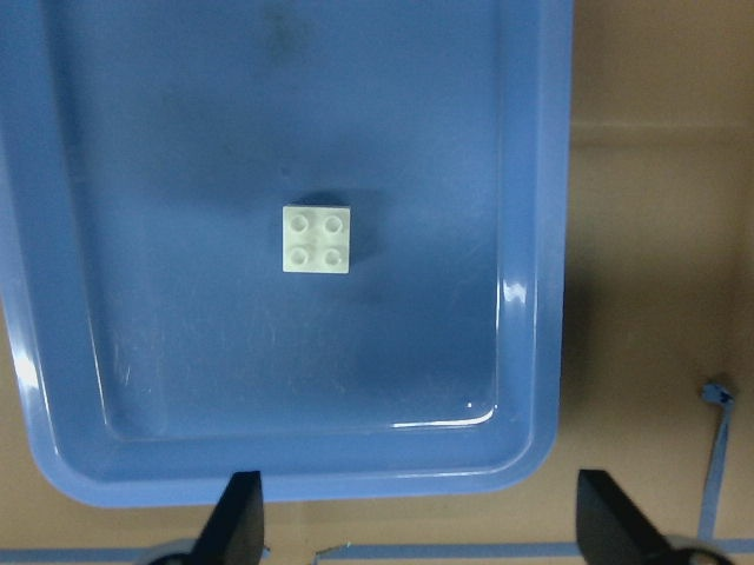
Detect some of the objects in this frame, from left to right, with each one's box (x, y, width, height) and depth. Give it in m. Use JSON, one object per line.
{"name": "blue plastic tray", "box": [0, 0, 571, 506], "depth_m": 0.263}
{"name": "white toy brick", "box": [283, 206, 67, 68], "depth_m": 0.263}

